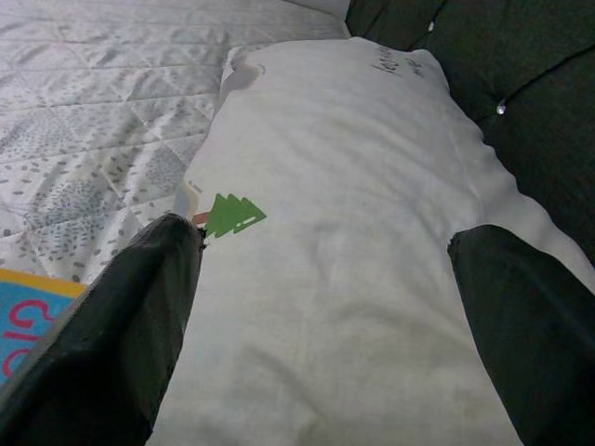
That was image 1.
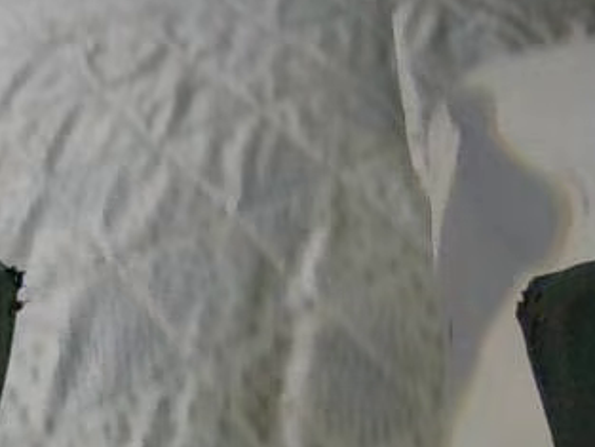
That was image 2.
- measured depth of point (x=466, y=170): 46.6 cm
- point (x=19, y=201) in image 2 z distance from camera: 53.3 cm
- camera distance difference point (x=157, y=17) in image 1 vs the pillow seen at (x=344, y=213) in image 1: 57.0 cm
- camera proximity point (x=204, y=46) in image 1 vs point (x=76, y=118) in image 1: Point (x=76, y=118) in image 1
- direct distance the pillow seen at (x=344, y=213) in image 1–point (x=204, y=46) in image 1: 66.5 cm
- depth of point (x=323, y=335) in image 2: 47.3 cm
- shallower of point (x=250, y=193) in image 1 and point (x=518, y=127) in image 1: Point (x=250, y=193) in image 1
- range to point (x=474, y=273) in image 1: 9.2 cm
